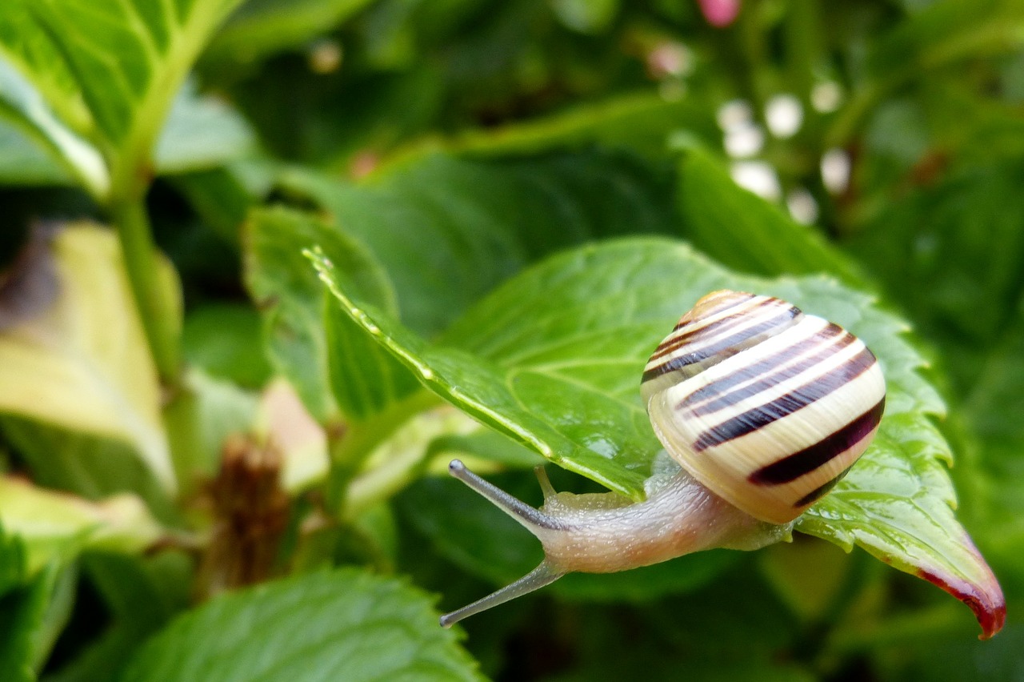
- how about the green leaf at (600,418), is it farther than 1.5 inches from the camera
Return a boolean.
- True
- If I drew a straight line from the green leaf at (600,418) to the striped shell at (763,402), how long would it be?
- ~1.5 centimeters
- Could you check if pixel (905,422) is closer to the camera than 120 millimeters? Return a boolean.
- True
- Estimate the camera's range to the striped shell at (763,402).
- ~9.8 centimeters
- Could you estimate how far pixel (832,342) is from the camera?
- ~9.7 centimeters
